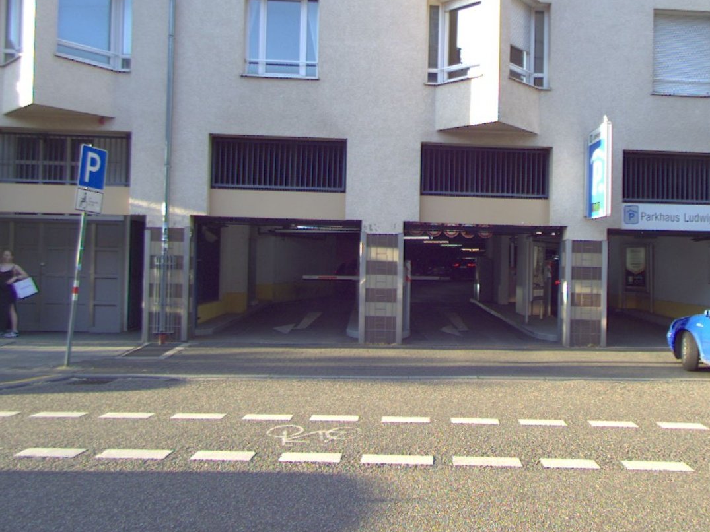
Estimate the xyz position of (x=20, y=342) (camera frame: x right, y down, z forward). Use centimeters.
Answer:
(-574, 126, 1191)

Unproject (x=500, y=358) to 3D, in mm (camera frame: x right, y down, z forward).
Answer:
(2399, 1468, 10555)

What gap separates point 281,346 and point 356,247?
2257 millimetres

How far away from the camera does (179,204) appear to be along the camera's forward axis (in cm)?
1248

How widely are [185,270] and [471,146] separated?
5947 mm

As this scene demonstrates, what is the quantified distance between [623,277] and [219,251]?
1138 cm

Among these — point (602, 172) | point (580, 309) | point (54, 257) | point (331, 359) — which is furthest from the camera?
point (54, 257)

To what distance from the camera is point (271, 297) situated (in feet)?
72.2

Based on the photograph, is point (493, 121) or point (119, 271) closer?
point (493, 121)

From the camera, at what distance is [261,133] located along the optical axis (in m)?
12.6

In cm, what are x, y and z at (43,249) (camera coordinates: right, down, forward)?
(-633, -33, 1402)

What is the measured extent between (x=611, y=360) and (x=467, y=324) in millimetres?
4945

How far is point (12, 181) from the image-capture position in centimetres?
1272

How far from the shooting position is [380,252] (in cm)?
1241

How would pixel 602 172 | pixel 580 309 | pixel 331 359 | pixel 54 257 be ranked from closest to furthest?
pixel 331 359, pixel 602 172, pixel 580 309, pixel 54 257

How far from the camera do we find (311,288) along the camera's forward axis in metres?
25.7

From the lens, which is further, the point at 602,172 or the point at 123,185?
the point at 123,185

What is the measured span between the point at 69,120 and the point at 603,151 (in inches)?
385

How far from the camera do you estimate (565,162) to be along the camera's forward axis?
40.4 ft

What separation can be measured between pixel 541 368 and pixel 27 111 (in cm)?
1020

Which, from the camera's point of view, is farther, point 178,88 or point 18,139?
point 18,139

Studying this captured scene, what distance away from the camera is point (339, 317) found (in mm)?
16481

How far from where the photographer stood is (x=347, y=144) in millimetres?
12393
